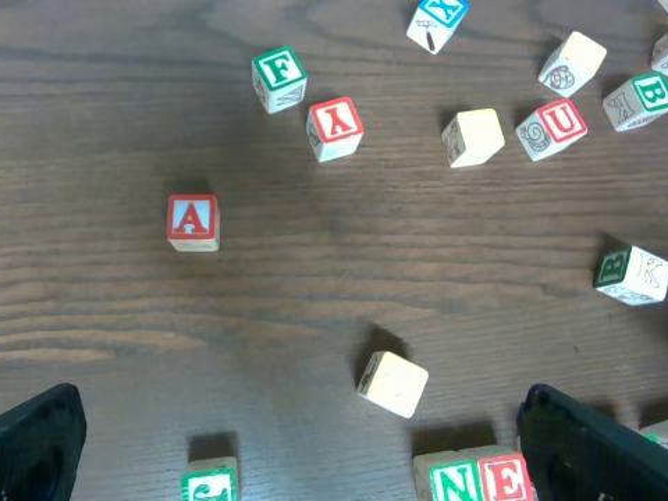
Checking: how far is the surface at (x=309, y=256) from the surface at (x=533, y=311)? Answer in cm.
Approx. 16.5cm.
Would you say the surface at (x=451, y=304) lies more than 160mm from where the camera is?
Yep.
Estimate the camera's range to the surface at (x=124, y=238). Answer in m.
Approx. 0.299m.
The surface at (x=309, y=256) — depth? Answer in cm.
Approx. 31.7cm.
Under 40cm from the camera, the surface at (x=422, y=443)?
Yep.
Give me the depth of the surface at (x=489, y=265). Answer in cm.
Approx. 33.8cm.
